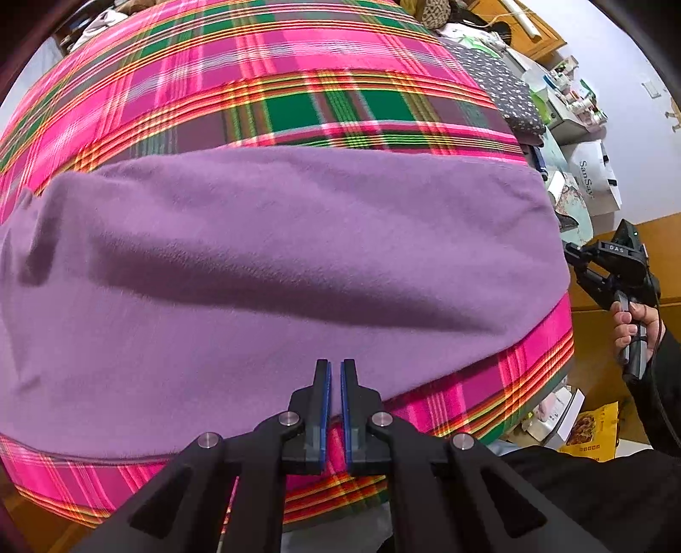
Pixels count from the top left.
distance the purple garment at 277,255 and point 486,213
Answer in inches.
It comes to 5.8in.
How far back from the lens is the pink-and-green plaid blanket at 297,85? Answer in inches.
Close to 5.9in.
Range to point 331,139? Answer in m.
It's 0.149m away.
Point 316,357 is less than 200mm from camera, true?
Yes.
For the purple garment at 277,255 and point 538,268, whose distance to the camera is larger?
That's point 538,268.
